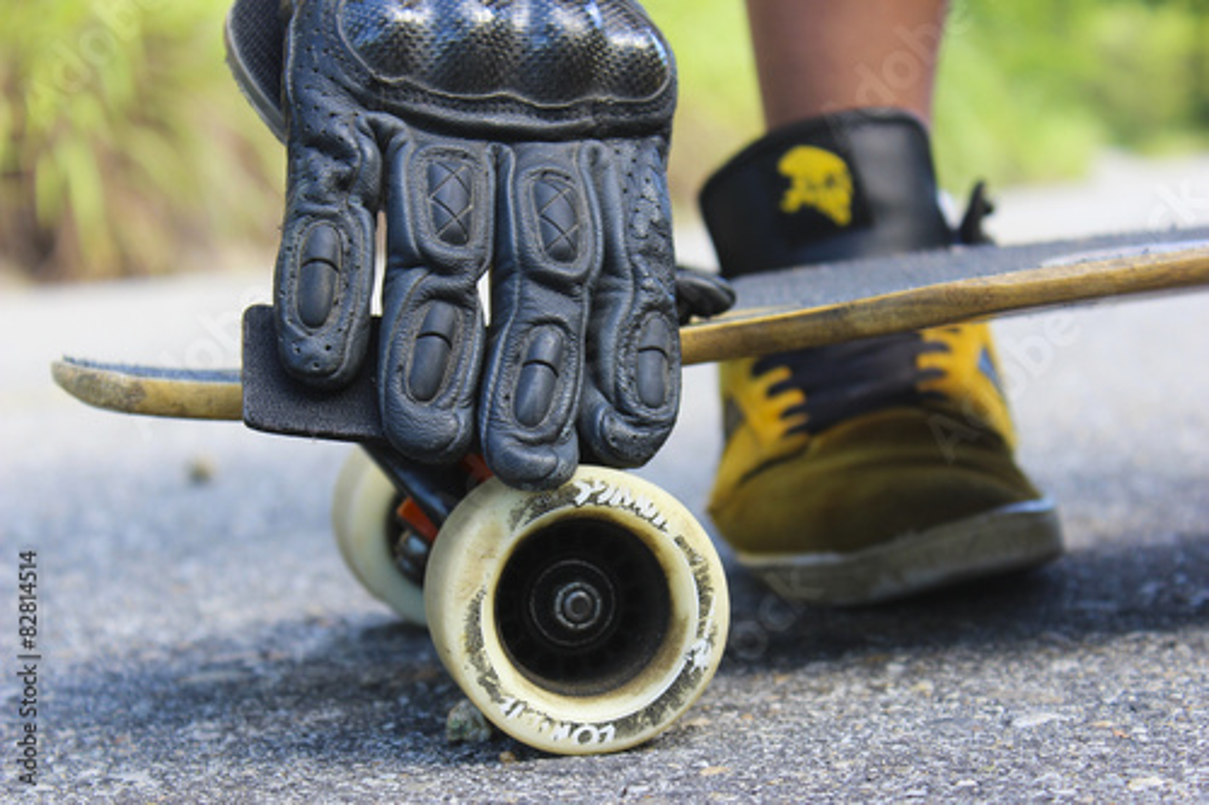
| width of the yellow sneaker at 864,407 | 8 cm |
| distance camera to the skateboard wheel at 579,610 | 56 cm |
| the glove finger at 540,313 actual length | 9 cm |
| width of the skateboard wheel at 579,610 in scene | 7 cm |
